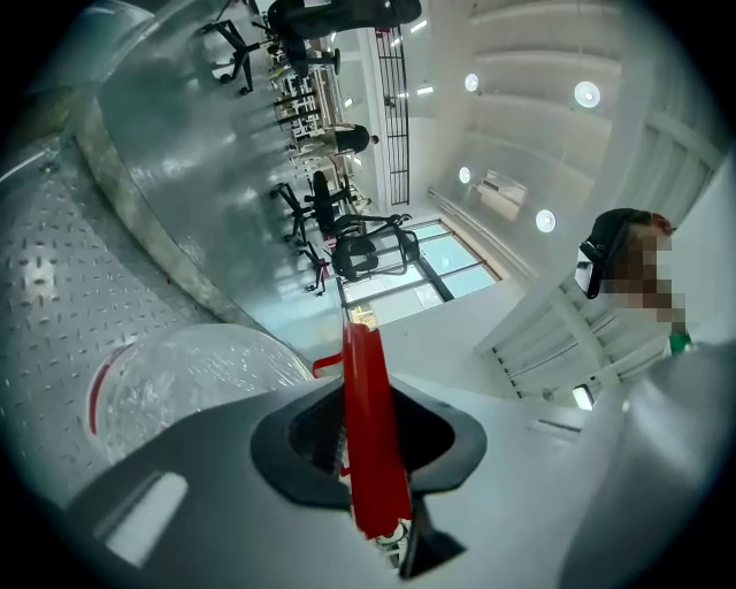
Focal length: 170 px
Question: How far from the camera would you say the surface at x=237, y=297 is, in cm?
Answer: The surface at x=237, y=297 sits about 56.9 cm away.

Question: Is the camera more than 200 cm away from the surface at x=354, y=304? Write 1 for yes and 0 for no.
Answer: 1

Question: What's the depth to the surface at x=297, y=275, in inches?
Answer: It's about 55.8 in away.

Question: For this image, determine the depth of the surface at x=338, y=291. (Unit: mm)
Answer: It's roughly 4629 mm from the lens.

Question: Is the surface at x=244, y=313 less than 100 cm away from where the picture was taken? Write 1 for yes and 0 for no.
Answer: 1

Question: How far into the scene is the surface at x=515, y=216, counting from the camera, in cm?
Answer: Close to 357.0 cm.

